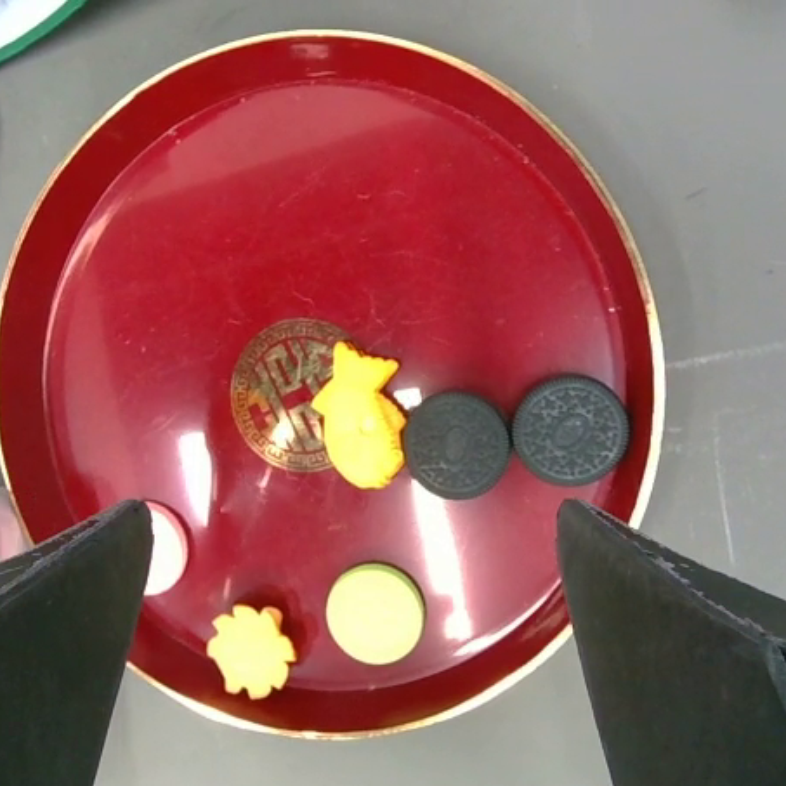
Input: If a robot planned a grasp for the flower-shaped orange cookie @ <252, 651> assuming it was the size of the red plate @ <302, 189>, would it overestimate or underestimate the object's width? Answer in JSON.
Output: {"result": "overestimate"}
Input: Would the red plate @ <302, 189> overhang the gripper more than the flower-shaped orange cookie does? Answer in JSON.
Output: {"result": "yes"}
